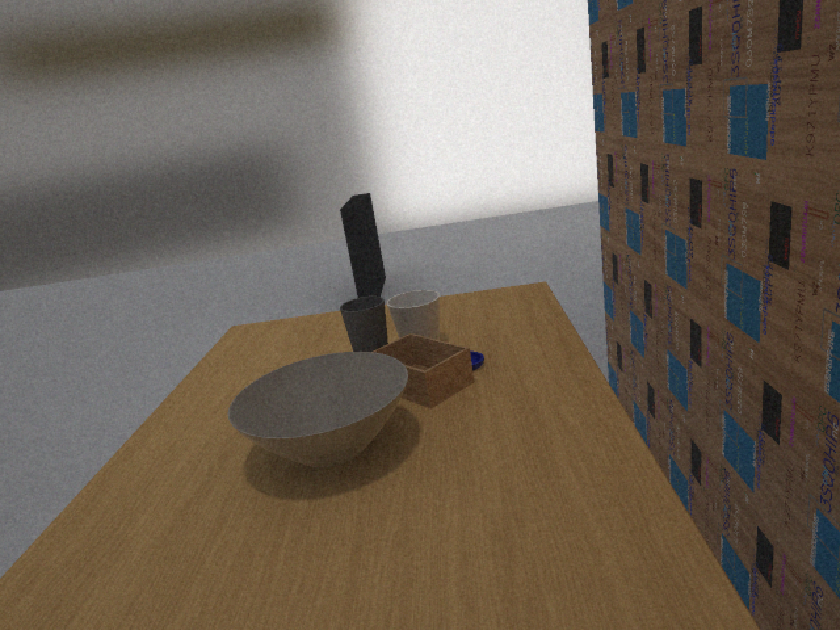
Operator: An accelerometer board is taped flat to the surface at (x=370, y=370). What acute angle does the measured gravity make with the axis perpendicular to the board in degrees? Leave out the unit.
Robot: 56
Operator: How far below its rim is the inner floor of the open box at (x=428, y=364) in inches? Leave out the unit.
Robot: 2.0
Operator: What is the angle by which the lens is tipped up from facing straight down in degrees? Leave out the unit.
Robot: 71
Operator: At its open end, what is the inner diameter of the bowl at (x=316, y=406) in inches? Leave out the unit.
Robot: 8.4
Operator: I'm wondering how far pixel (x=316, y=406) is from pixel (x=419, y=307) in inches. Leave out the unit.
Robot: 9.4
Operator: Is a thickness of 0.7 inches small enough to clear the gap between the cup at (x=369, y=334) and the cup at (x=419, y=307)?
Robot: Yep.
